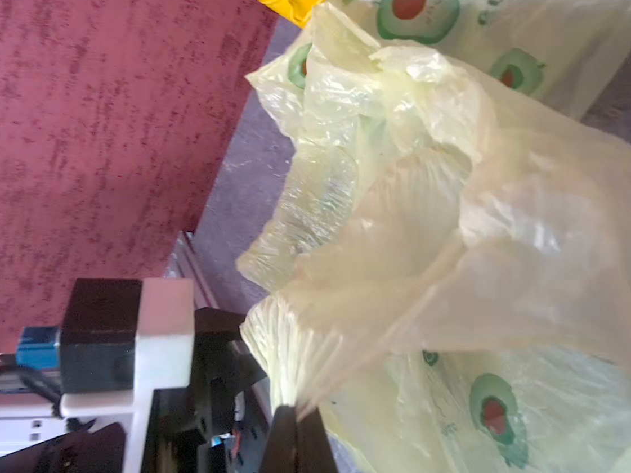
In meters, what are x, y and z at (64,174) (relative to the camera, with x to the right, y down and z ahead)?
(-0.368, -0.085, 0.524)

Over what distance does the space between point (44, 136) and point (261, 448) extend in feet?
1.54

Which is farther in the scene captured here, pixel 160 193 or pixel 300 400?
pixel 160 193

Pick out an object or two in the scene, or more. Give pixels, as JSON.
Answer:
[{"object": "yellow-green plastic bag", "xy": [514, 247]}]

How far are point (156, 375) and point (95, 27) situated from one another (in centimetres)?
49.4

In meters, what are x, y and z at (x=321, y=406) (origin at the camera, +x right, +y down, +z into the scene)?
(0.002, 0.066, 0.164)

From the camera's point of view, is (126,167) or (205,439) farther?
(126,167)

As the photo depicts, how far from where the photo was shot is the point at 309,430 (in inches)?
3.36

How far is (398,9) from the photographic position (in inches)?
12.20

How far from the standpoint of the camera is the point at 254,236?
50.7 cm

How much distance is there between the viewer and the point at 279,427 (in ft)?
0.28

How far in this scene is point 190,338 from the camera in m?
0.13

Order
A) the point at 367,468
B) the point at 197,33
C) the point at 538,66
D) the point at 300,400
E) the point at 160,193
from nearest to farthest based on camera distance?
the point at 300,400 → the point at 367,468 → the point at 538,66 → the point at 197,33 → the point at 160,193

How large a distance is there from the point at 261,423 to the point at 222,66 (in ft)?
1.55

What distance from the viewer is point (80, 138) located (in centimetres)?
51.3

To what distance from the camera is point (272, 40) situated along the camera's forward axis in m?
0.54

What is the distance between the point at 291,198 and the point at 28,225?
17.17 inches

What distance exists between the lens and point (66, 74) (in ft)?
1.52
